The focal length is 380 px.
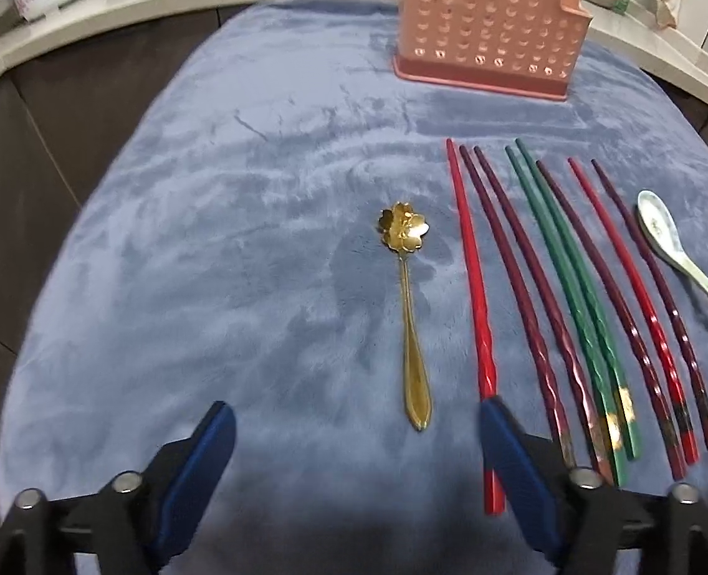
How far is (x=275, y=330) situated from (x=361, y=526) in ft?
0.319

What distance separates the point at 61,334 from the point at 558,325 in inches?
10.69

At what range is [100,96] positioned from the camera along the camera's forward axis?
0.578m

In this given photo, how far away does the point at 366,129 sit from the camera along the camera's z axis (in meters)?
0.269

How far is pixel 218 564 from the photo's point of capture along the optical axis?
120mm

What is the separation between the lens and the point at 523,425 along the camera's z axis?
158mm

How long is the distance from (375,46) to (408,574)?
1.502 ft

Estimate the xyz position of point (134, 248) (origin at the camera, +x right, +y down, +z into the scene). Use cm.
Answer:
(-12.9, -2.3, 19.9)

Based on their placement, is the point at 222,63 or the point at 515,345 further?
the point at 222,63

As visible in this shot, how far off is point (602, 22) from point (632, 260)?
2.096 feet

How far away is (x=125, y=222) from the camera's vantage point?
213 millimetres

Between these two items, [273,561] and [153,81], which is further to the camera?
[153,81]

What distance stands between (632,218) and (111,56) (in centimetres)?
80.2

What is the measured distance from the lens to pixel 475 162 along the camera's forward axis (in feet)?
0.828

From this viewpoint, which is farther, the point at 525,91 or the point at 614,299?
the point at 525,91

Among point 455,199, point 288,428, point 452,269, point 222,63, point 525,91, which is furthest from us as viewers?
point 222,63

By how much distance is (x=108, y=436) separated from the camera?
0.145m

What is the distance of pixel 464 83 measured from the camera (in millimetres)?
319

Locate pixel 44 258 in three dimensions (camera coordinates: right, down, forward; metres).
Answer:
(-0.758, -0.077, 0.714)

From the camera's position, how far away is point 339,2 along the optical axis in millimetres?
452

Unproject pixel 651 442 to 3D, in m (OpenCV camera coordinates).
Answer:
(0.162, 0.083, 0.149)

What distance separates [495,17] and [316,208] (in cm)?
24.3

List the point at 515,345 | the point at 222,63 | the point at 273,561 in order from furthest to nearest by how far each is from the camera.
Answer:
the point at 222,63 > the point at 515,345 > the point at 273,561
